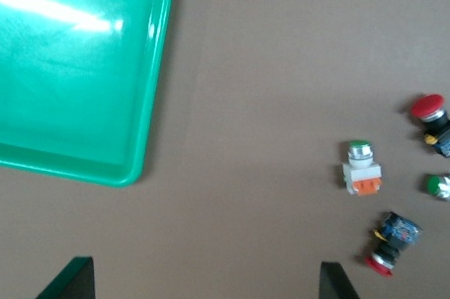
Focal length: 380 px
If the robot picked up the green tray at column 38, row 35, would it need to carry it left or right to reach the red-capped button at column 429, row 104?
right
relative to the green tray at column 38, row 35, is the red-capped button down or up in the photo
down
